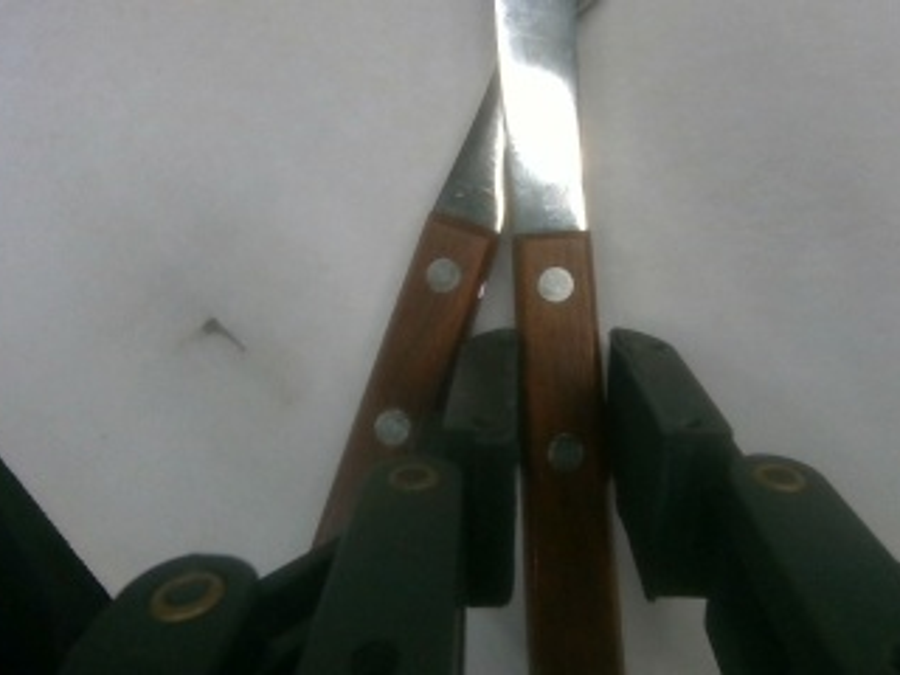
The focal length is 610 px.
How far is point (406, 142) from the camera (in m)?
0.12
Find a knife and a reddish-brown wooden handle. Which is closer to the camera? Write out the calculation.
Knife: pixel (572, 606), depth ≈ 8.2 cm
Reddish-brown wooden handle: pixel (457, 246), depth ≈ 10.6 cm
Depths: 8.2 < 10.6
Answer: knife
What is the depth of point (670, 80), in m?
0.12
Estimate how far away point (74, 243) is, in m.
0.12
